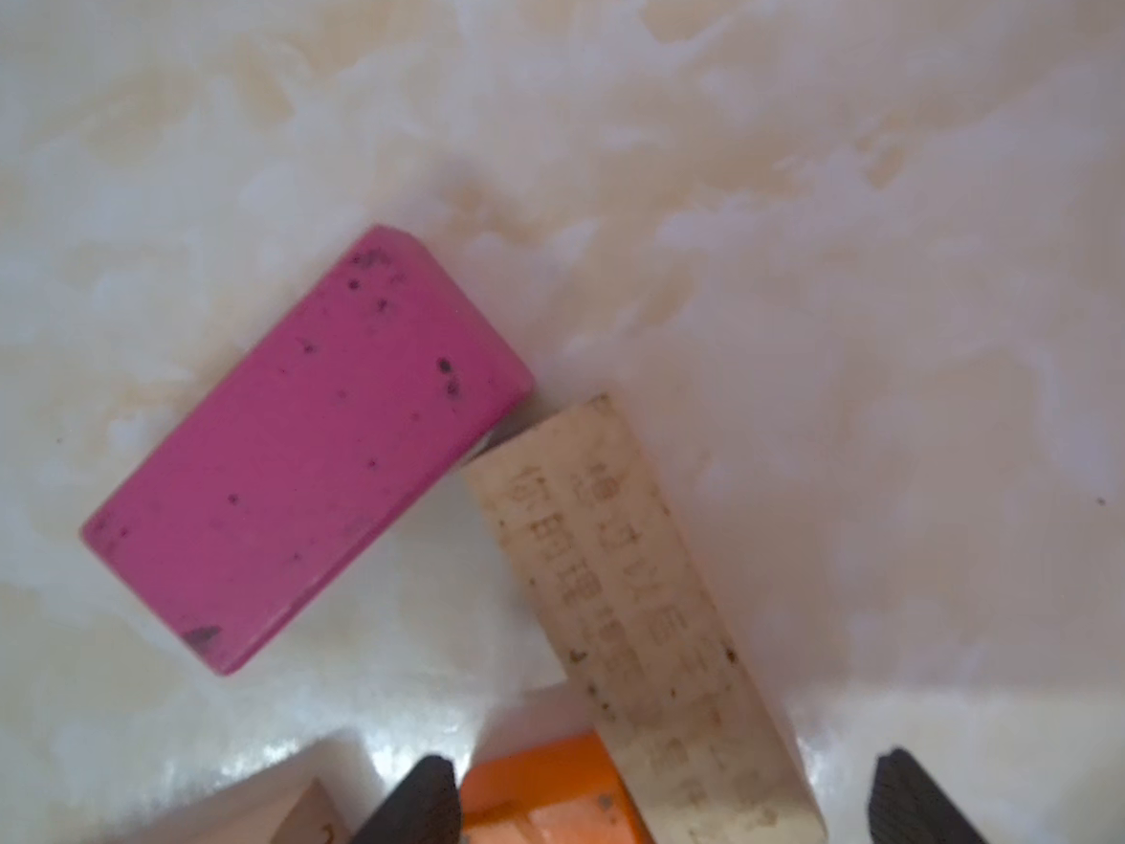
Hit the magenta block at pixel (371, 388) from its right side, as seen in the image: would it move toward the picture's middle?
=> no
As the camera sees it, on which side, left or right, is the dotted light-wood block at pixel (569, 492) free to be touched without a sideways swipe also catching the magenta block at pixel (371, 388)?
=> right
